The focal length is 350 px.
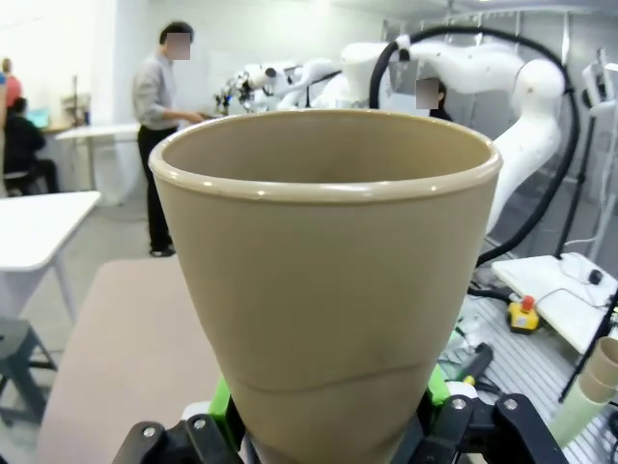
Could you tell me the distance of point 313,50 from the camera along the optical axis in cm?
428.0

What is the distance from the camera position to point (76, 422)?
0.356m

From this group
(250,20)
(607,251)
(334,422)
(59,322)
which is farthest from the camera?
(250,20)

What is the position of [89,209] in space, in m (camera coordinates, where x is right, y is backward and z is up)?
(-0.768, -1.075, 0.101)

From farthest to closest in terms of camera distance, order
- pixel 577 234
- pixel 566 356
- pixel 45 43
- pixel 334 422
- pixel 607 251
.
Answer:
pixel 45 43
pixel 577 234
pixel 607 251
pixel 566 356
pixel 334 422

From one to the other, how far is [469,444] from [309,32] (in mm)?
4946

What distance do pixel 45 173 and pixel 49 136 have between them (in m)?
0.417

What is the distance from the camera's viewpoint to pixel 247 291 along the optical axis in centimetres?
6.0

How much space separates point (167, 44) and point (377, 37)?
11.459 ft

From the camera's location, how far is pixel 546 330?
2.776 feet

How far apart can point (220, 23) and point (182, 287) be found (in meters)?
4.373

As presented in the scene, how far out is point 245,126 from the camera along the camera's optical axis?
10.5cm

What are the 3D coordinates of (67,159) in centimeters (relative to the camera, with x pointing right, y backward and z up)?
(-259.6, -312.3, 84.1)

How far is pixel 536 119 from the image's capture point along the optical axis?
59.9cm

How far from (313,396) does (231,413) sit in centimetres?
4.4

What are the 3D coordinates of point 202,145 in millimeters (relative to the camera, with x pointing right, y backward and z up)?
(-30, -95, 26)

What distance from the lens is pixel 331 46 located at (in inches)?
169.04

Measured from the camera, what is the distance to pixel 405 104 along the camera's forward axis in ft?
6.499

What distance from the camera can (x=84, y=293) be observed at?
6.462 feet

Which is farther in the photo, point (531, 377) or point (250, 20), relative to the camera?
point (250, 20)

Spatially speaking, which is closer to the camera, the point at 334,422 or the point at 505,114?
the point at 334,422

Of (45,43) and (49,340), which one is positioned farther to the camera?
(45,43)

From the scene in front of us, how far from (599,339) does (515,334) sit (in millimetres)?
407
